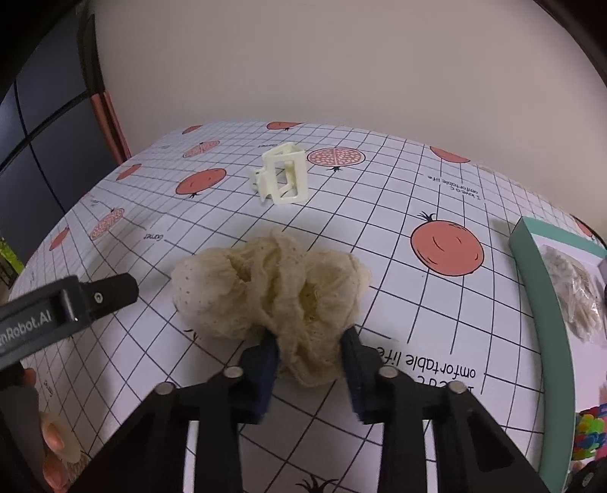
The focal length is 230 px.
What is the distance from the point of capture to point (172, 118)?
1.872 feet

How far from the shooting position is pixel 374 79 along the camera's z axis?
0.276 meters

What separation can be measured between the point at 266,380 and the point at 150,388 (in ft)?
0.318

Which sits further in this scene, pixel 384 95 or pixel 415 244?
pixel 384 95

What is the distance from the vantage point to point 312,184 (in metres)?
0.226

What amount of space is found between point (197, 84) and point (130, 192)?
409 mm

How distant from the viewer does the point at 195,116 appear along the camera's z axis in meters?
0.505

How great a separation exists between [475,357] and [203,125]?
0.653 meters

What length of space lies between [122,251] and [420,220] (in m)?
0.299

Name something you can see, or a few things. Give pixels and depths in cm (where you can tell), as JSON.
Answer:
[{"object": "teal-rimmed box", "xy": [546, 303]}, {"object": "scrunchie", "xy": [271, 288], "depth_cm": 10.5}, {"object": "plain beige wall", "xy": [341, 57]}, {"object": "tablecloth", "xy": [398, 303], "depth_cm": 13.7}]

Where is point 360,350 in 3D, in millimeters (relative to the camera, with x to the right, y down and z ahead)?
(22, 35, 93)

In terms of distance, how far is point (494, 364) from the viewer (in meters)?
0.101

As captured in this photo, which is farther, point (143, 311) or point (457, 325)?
point (143, 311)

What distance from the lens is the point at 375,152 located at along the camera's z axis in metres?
0.270

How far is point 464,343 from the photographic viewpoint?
0.374 ft

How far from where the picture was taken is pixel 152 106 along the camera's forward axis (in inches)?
23.11

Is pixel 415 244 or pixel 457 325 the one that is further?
pixel 415 244

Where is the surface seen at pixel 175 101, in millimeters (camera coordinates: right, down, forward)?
(-427, -537, 516)
